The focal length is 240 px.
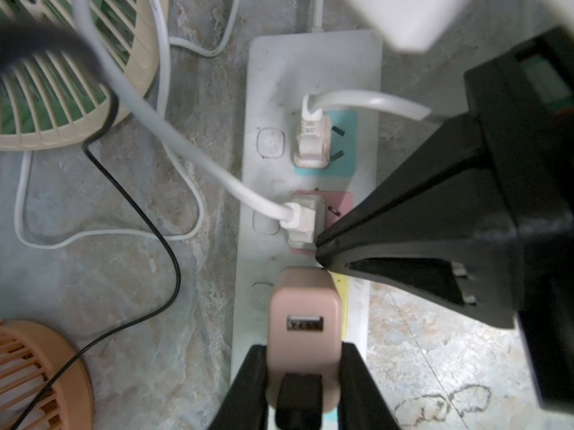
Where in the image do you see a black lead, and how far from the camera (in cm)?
(299, 402), 6.5 cm

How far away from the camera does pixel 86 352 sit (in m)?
0.202

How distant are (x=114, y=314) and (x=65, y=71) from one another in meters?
0.165

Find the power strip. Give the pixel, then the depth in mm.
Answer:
(312, 63), 134 mm

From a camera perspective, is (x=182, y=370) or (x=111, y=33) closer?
(x=111, y=33)

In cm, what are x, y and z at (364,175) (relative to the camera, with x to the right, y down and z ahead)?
(4.2, -2.0, 12.8)

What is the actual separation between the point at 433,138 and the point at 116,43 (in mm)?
190

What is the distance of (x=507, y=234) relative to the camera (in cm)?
5.1

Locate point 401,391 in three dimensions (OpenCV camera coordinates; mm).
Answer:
(74, 106, 149)

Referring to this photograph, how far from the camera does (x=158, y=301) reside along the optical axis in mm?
189

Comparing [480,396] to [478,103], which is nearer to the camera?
[478,103]

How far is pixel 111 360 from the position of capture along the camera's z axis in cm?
19.7

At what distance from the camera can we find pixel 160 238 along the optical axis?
18.4cm

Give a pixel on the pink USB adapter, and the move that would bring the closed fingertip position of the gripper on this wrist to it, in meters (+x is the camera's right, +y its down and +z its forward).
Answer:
(305, 308), offset (0.000, -0.022, -0.015)

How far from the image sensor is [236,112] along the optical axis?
175 mm

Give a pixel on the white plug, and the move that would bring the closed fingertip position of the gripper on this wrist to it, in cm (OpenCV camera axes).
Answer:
(306, 219), offset (0.3, -4.9, 2.1)

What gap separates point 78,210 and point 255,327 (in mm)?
173

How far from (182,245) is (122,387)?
0.383 ft

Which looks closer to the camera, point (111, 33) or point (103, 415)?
point (111, 33)

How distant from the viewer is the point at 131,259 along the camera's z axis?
19.4 centimetres

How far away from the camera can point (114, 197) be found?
0.197 meters
